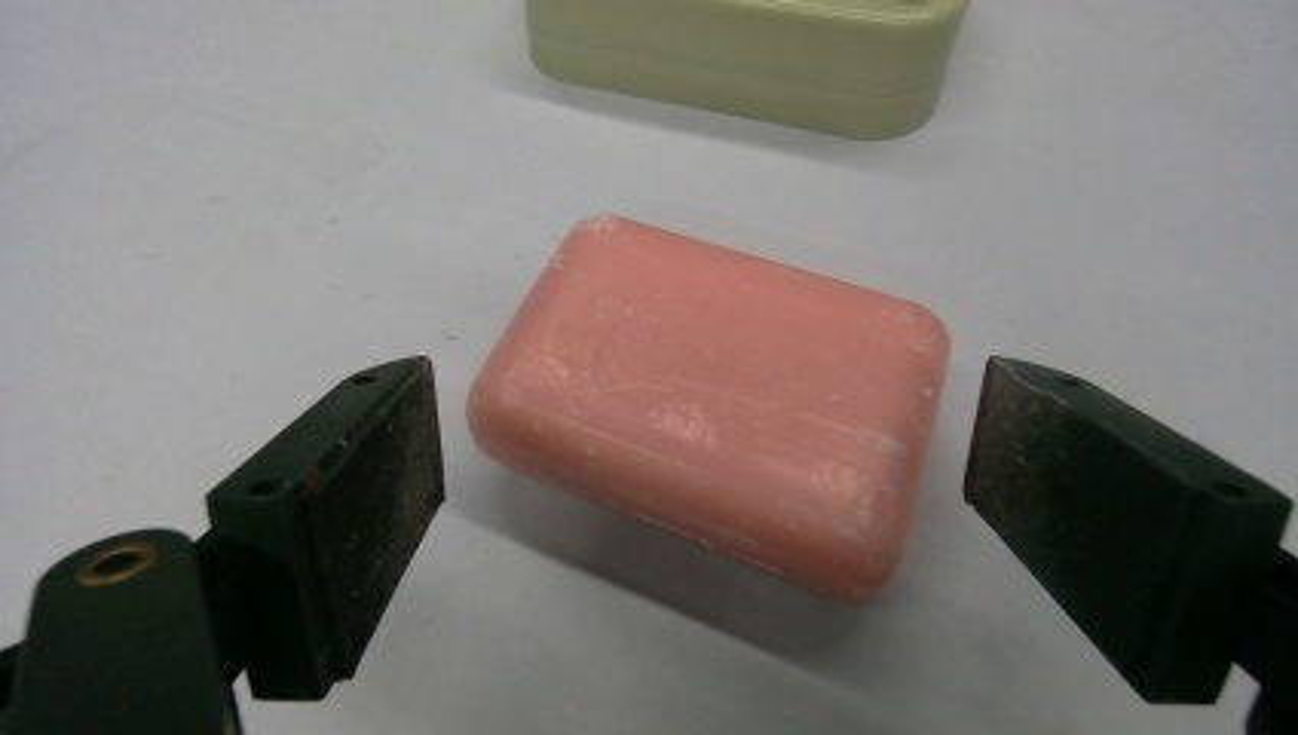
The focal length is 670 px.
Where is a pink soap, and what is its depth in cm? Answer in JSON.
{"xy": [711, 402], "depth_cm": 11.2}
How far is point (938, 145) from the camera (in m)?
0.18
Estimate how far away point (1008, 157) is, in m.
0.18
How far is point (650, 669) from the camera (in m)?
0.12
